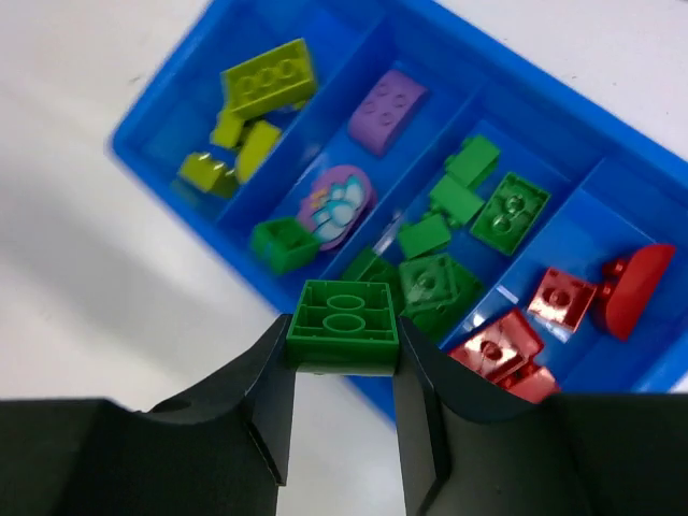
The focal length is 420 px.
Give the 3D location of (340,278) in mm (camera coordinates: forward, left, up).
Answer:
(289, 8, -11)

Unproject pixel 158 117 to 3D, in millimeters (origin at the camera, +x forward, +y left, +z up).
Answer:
(293, 135, 102)

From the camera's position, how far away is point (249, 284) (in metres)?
0.25

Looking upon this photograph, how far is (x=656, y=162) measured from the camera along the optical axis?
0.684 feet

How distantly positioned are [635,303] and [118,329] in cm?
39.1

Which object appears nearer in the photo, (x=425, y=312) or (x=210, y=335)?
(x=425, y=312)

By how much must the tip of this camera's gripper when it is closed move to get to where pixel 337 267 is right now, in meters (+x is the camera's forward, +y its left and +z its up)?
(0.130, 0.007, 0.019)

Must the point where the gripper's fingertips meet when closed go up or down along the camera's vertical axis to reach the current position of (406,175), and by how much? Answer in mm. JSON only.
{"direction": "up", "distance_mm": 76}

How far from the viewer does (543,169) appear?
293 mm

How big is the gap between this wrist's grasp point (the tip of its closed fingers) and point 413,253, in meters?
0.14

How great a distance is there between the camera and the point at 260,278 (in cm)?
25.0

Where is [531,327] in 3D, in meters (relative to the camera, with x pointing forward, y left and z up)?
(0.278, -0.118, -0.042)

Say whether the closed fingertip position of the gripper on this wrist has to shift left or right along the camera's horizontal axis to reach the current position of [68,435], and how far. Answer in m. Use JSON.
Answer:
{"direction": "left", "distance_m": 0.019}

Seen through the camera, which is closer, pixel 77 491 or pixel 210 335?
pixel 77 491

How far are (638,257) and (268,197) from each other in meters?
0.25

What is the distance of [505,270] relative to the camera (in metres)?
0.25

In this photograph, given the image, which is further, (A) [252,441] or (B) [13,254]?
(B) [13,254]

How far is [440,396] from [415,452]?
2.2 centimetres

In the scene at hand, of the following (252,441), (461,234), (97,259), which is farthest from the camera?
(97,259)

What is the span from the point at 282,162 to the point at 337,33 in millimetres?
126

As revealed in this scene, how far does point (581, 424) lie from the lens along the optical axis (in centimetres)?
3.4

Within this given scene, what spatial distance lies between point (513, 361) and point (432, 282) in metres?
0.07

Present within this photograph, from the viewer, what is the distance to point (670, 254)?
0.25 m

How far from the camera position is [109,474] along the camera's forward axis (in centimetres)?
3.6

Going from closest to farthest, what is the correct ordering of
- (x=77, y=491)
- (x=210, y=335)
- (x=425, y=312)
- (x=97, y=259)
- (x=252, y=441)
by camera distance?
(x=77, y=491), (x=252, y=441), (x=425, y=312), (x=210, y=335), (x=97, y=259)

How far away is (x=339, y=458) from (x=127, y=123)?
0.28 metres

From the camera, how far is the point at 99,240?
14.90 inches
